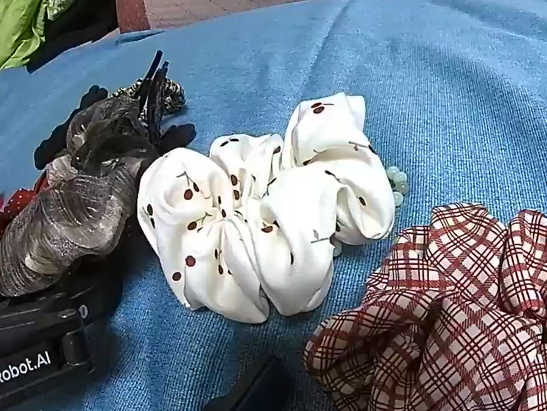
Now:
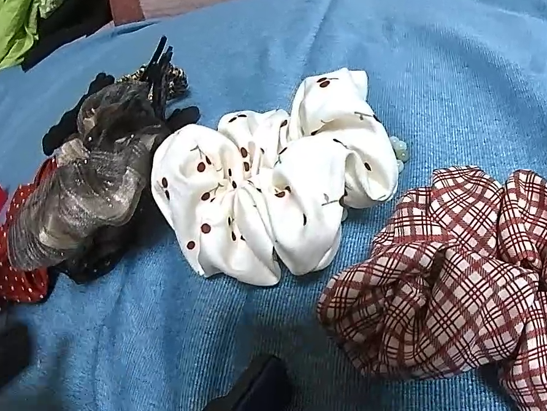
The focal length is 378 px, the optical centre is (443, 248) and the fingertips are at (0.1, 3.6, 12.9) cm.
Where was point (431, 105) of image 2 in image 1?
[434, 133]
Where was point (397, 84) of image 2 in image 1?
[399, 109]
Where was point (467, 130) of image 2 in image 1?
[472, 160]
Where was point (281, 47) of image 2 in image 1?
[281, 65]
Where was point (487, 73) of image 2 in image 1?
[493, 99]
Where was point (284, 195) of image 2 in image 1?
[271, 230]
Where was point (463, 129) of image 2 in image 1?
[467, 160]
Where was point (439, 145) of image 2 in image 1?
[441, 177]
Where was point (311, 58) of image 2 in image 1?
[312, 77]
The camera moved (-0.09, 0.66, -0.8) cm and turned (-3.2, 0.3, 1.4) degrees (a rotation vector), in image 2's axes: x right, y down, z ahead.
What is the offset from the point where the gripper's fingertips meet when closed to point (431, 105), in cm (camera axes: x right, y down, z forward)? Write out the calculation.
In image 1: (434, 133)
Lens distortion: small
Corrected for the turn = (434, 133) rotated by (3.2, -0.3, -1.4) degrees = (429, 110)
Parallax in y = 110 − 105 = 5 px, too small to triangulate
Estimated depth ≈ 18.2 cm
Right of the camera ≈ -0.6 cm
Down from the camera ≈ -7.2 cm
Offset = (right, down, depth) − fingertips = (-0.6, -7.2, 18.2) − (0.1, 3.6, 12.9) = (-0.7, -10.8, 5.3) cm
Is that point where the fingertips would close? no
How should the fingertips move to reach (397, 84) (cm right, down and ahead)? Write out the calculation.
In image 1: (399, 109)
Lens distortion: too large to triangulate
Estimated depth ≈ 19.5 cm
Right of the camera ≈ -2.6 cm
Down from the camera ≈ -9.1 cm
Offset = (right, down, depth) − fingertips = (-2.6, -9.1, 19.5) − (0.1, 3.6, 12.9) = (-2.7, -12.7, 6.6) cm
Is that point where the fingertips would close? no
